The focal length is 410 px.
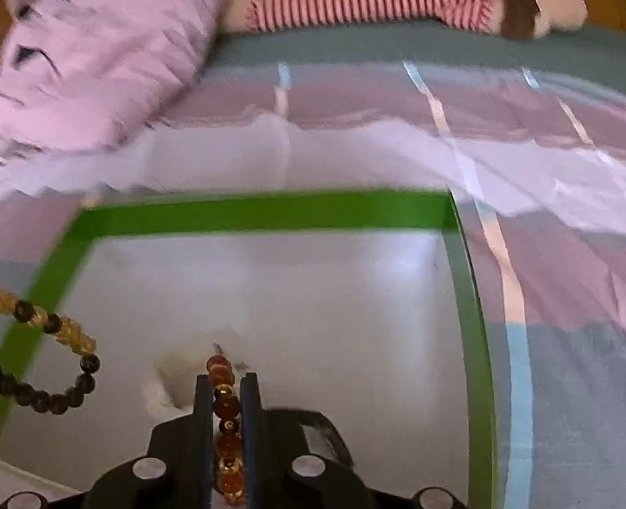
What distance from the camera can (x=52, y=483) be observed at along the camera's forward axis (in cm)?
19.3

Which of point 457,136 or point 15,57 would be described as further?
point 15,57

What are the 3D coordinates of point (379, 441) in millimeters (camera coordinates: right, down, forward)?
(42, 105, 218)

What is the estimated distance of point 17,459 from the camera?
0.198m

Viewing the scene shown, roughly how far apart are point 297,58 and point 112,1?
0.346 metres

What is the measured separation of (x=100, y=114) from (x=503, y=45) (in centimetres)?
73.7

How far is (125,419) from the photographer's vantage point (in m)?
0.236

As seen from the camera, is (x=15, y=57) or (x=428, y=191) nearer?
(x=428, y=191)

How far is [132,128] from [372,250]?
0.405 m

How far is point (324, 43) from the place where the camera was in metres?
0.733

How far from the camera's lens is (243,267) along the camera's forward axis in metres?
0.319

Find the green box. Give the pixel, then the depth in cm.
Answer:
[269,216], 28.3 cm

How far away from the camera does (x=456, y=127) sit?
17.98 inches

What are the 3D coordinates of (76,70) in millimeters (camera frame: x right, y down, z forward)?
(-354, -300, 524)

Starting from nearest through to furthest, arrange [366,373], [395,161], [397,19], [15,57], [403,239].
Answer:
[366,373]
[403,239]
[395,161]
[15,57]
[397,19]

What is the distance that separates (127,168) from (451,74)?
0.478 metres

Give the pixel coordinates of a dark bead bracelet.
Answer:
[33,357]

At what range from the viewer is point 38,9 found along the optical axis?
536mm

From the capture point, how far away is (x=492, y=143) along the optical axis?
42.6 centimetres
